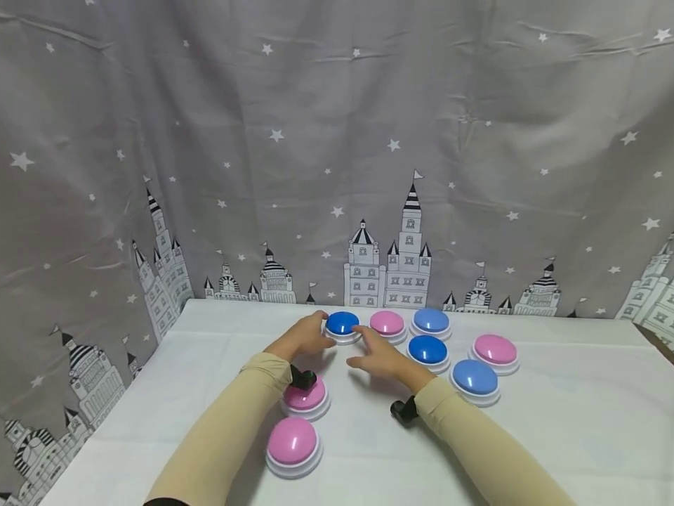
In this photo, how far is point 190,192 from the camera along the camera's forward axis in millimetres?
712

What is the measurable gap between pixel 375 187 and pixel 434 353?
37.8 cm

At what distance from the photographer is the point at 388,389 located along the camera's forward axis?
0.597 meters

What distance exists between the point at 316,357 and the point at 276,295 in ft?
0.704

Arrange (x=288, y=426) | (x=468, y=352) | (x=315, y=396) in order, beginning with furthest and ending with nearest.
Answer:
(x=468, y=352), (x=315, y=396), (x=288, y=426)

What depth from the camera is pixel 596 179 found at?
574 mm

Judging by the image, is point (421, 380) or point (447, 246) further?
point (447, 246)

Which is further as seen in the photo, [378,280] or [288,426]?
[378,280]

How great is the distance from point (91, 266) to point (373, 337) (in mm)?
471

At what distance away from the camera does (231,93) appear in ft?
1.878

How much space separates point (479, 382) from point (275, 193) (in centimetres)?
53.3

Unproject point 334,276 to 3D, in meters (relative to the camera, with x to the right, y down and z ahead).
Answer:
(-0.007, 0.061, 0.780)

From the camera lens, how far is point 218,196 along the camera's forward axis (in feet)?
2.265

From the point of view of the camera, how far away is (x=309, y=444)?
495 millimetres

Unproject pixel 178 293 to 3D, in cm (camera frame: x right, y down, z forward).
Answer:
(-38.6, 10.8, 81.2)

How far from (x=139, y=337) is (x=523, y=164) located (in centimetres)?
78.5

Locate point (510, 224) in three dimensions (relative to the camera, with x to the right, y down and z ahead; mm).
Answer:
(327, -59, 651)

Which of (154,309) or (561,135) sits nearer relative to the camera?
(561,135)

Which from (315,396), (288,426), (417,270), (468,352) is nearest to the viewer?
(288,426)

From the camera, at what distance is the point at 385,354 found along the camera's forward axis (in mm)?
565

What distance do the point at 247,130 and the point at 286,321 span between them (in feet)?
1.496

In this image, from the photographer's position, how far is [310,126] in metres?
0.612

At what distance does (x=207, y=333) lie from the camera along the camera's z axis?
2.431ft
